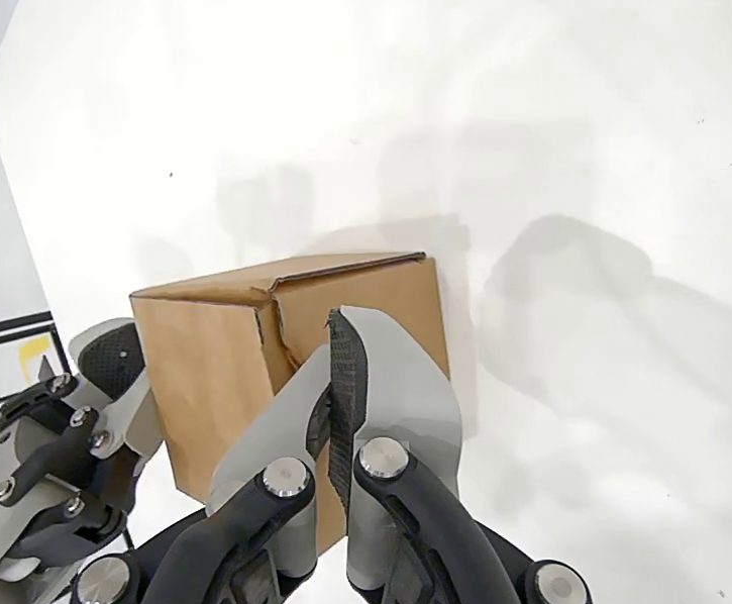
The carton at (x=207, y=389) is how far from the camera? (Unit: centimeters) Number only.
15.2

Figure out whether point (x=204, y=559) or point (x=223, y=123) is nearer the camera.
point (x=204, y=559)

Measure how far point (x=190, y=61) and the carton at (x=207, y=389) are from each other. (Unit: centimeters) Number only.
17.9

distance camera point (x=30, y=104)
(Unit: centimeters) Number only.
38.2

